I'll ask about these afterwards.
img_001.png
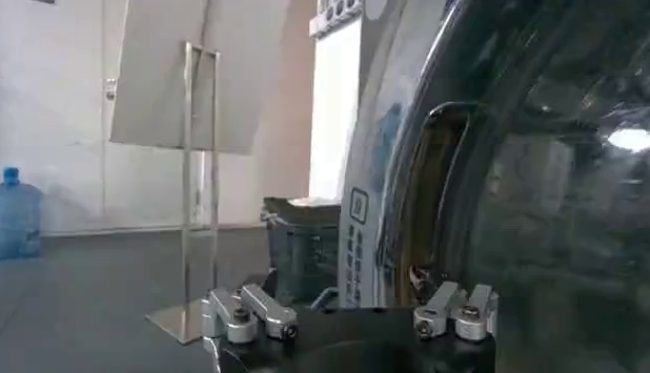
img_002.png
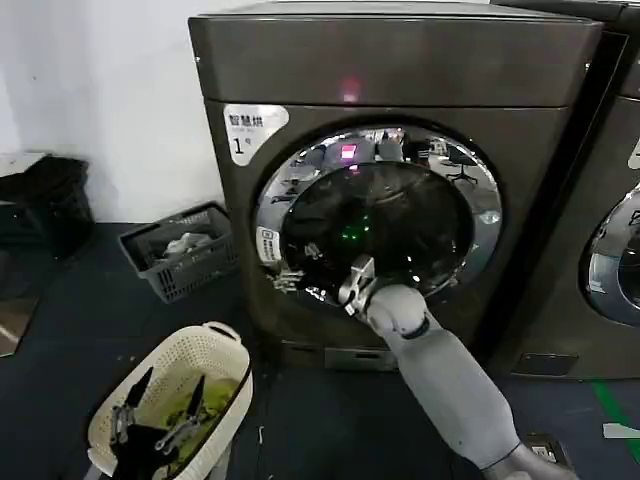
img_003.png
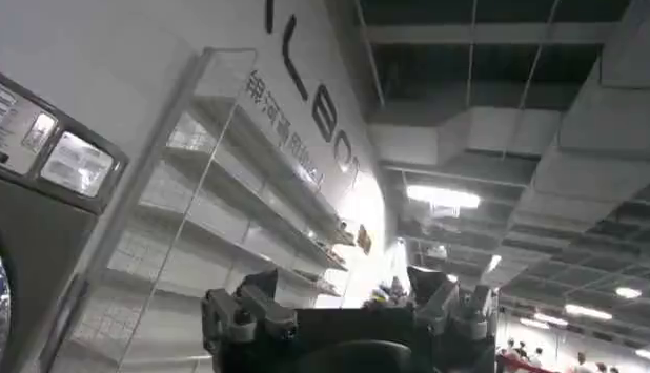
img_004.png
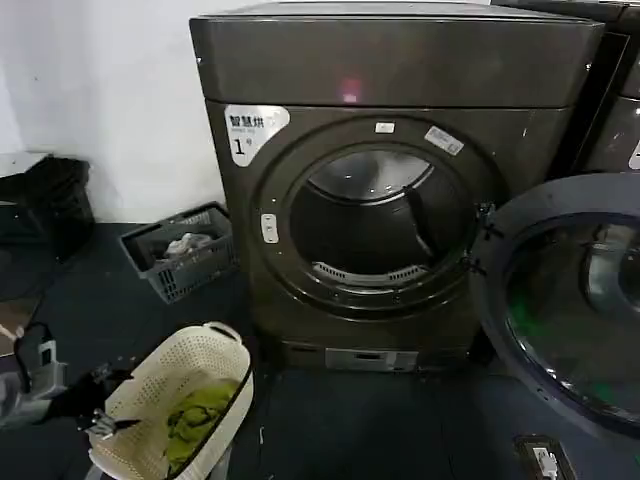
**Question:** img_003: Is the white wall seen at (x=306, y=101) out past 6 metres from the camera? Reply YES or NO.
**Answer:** NO

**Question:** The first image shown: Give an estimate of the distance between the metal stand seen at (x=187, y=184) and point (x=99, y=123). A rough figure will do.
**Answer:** 2.2 metres

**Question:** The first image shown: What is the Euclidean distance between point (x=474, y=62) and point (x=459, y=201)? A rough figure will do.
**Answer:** 0.1 metres

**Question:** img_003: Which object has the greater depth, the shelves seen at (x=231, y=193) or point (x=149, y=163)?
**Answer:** the shelves seen at (x=231, y=193)

